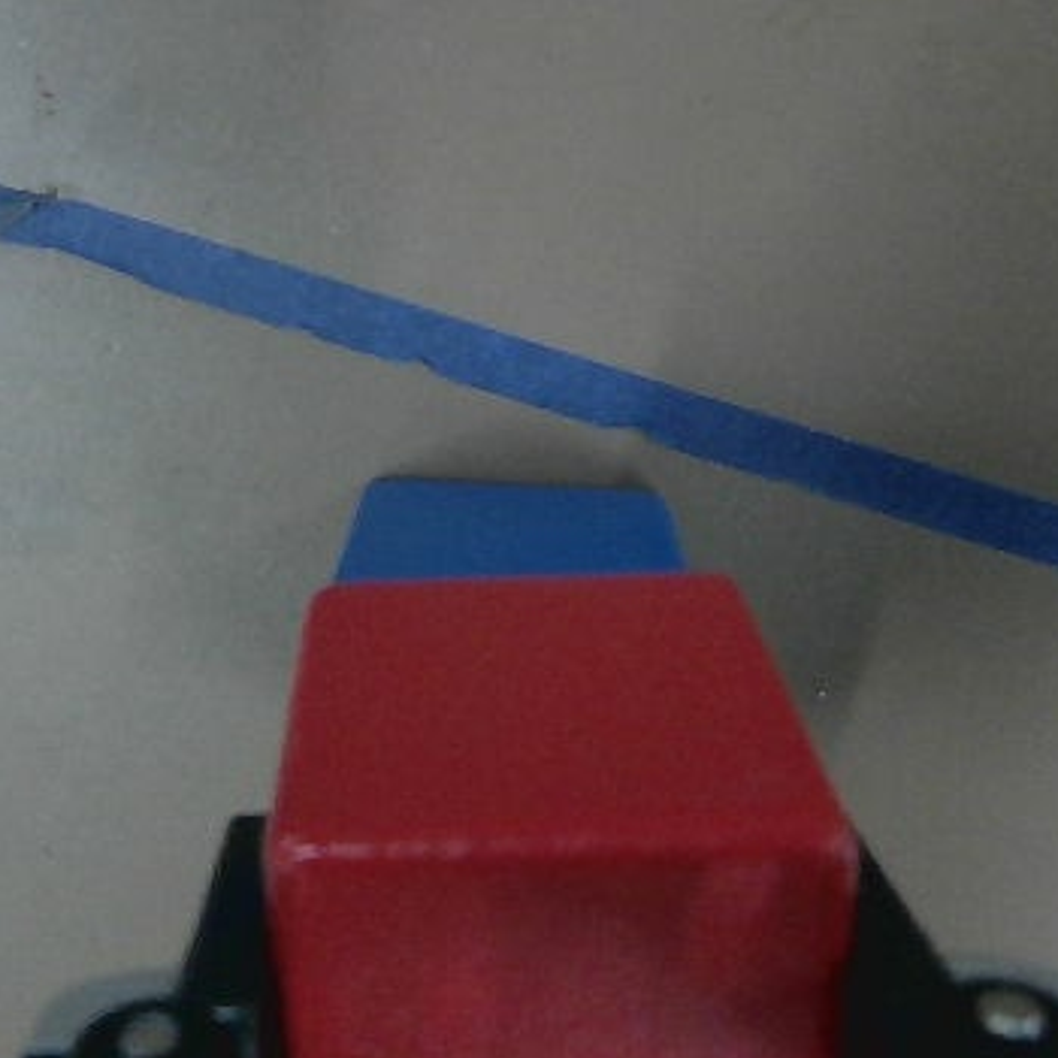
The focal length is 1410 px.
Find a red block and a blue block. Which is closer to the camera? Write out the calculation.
Red block: at (557, 802), depth ≈ 12.2 cm
Blue block: at (518, 533), depth ≈ 20.5 cm
Depths: 12.2 < 20.5
Closer: red block
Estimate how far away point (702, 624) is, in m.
0.148
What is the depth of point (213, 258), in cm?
21.6
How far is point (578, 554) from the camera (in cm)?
20.0
